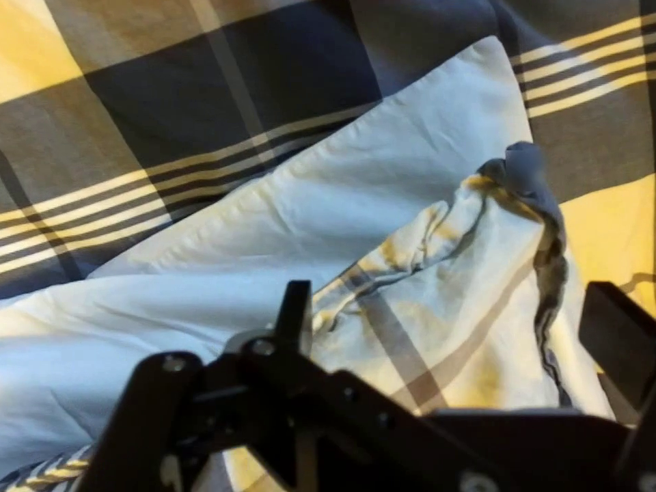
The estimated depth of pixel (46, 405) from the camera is 0.300 m.
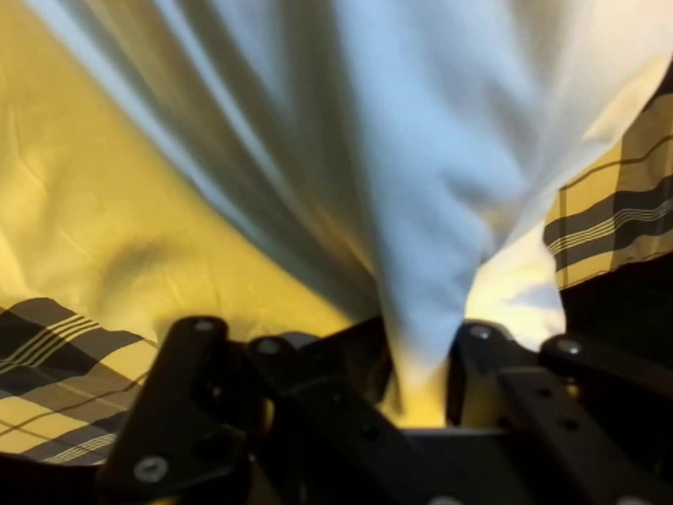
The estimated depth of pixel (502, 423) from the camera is 0.103 m.
